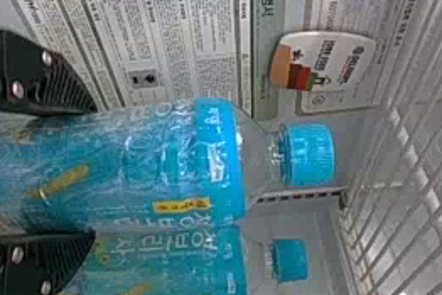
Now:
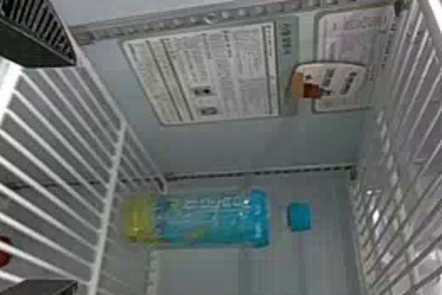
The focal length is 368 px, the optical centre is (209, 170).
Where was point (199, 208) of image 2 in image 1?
[139, 251]
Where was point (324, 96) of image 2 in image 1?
[316, 87]
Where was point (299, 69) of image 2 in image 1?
[284, 42]
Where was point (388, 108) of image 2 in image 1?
[417, 93]
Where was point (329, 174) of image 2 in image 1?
[313, 202]
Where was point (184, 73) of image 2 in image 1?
[115, 46]
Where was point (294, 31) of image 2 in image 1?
out of view
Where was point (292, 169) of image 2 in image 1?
[266, 197]
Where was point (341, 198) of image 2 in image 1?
[328, 233]
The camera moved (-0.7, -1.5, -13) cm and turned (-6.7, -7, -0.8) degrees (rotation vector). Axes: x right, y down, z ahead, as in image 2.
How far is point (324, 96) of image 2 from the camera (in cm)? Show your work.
Match in image 1: (316, 87)
Lens distortion: small
With the camera's turn undone = (316, 87) rotated by (6.7, 7, 0.8) degrees = (373, 37)
Parallax in y = 37 - 96 = -59 px
Pixels from centre = 37 - 170 = -133 px
Depth = (focal length × move down - pixels from centre × move ahead) / parallax = (368 × (-1.5) - (-133) × (-13)) / (-59) = (-552 - 1729) / (-59) = -2281 / (-59) = 38.7 cm
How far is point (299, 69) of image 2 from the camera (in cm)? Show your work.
Match in image 1: (284, 42)
Lens distortion: small
With the camera's turn undone = (284, 42) rotated by (6.7, 7, 0.8) degrees = (340, -13)
Parallax in y = -13 - 69 = -82 px
Pixels from centre = -13 - 170 = -183 px
Depth = (focal length × move down - pixels from centre × move ahead) / parallax = (368 × (-1.5) - (-183) × (-13)) / (-82) = (-552 - 2379) / (-82) = -2931 / (-82) = 35.7 cm
